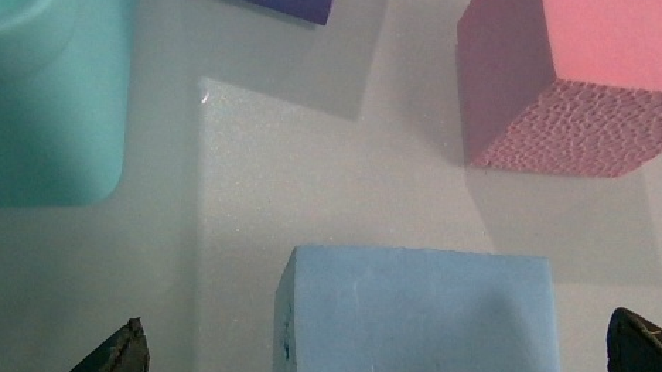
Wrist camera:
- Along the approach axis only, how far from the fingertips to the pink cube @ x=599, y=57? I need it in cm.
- 7.6 cm from the fingertips.
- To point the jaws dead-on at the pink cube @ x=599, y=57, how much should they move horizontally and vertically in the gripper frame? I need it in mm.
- It's 71 mm to the right and 25 mm up in the gripper's frame.
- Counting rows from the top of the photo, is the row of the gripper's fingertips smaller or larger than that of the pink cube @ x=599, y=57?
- The row number is larger for the gripper's fingertips.
